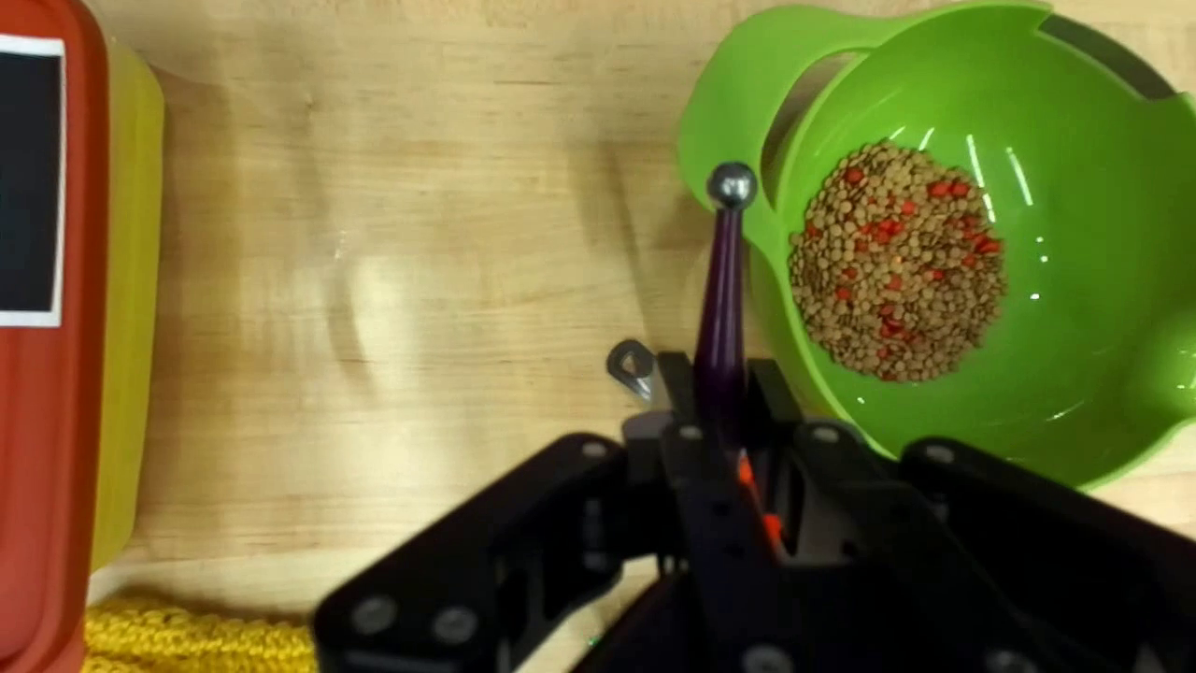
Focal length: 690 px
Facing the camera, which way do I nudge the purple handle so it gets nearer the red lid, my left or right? Right.
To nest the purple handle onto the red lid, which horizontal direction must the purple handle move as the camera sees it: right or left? Left.
